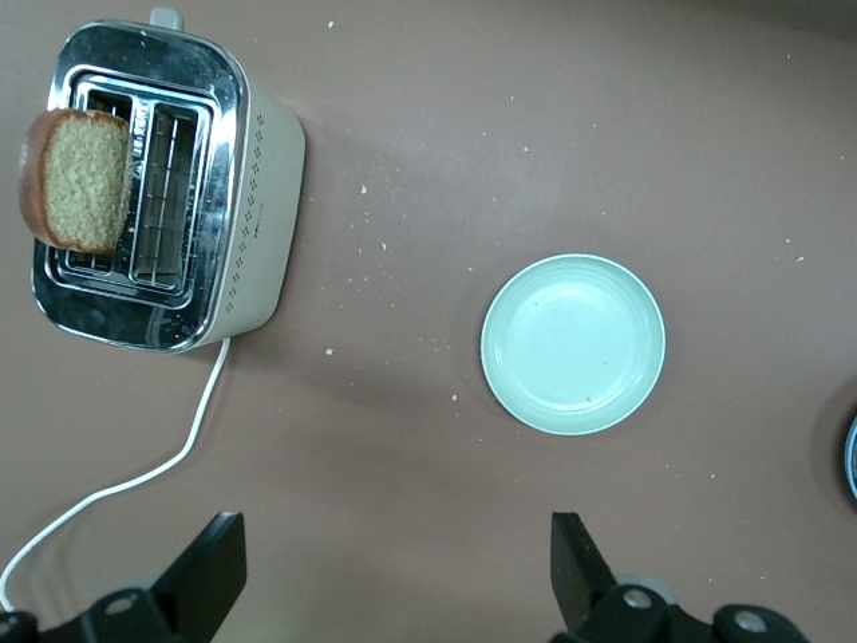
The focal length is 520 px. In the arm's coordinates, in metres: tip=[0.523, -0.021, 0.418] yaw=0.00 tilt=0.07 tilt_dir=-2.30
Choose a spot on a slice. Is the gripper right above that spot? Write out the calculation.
Slice: at (72, 180)
Spot straight below the gripper: (441, 329)
Gap right in the picture ≈ -0.258 m
Gap up in the picture ≈ 0.143 m
Picture right, in the arm's axes = (cos(yaw), sin(yaw)) = (cos(0.00), sin(0.00)) = (1.000, 0.000)
Picture up, in the arm's axes = (-sin(yaw), cos(yaw)) = (0.000, 1.000)
Move = gap right × picture right + gap up × picture up = -0.258 × (1.000, 0.000) + 0.143 × (0.000, 1.000) = (-0.258, 0.143) m
Goal = tip + move = (0.523, -0.021) + (-0.258, 0.143) = (0.265, 0.122) m
Distance to move = √((-0.258)² + 0.143²) = 0.295 m
Lined up (within 0.02 m)? 0.295 ≥ 0.02, so no
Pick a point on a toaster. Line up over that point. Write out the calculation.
Toaster: at (192, 277)
Spot straight below the gripper: (441, 329)
Gap right in the picture ≈ -0.189 m
Gap up in the picture ≈ 0.070 m
Picture right, in the arm's axes = (cos(yaw), sin(yaw)) = (cos(0.00), sin(0.00)) = (1.000, 0.000)
Picture up, in the arm's axes = (-sin(yaw), cos(yaw)) = (0.000, 1.000)
Move = gap right × picture right + gap up × picture up = -0.189 × (1.000, 0.000) + 0.070 × (0.000, 1.000) = (-0.189, 0.070) m
Goal = tip + move = (0.523, -0.021) + (-0.189, 0.070) = (0.334, 0.049) m
Distance to move = √((-0.189)² + 0.070²) = 0.202 m
Lined up already (within 0.02 m)? 0.202 ≥ 0.02, so no
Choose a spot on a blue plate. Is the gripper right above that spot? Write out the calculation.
Blue plate: at (572, 331)
Spot straight below the gripper: (441, 329)
Gap right in the picture ≈ 0.144 m
Gap up in the picture ≈ -0.003 m
Picture right, in the arm's axes = (cos(yaw), sin(yaw)) = (cos(0.00), sin(0.00)) = (1.000, 0.000)
Picture up, in the arm's axes = (-sin(yaw), cos(yaw)) = (0.000, 1.000)
Move = gap right × picture right + gap up × picture up = 0.144 × (1.000, 0.000) + (-0.003) × (0.000, 1.000) = (0.144, -0.003) m
Goal = tip + move = (0.523, -0.021) + (0.144, -0.003) = (0.667, -0.024) m
Distance to move = √(0.144² + (-0.003)²) = 0.144 m
Lined up (within 0.02 m)? 0.144 ≥ 0.02, so no
